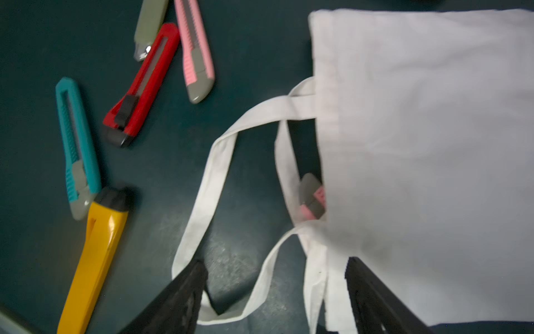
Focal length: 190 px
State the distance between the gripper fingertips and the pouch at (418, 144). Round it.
Around 18 cm.

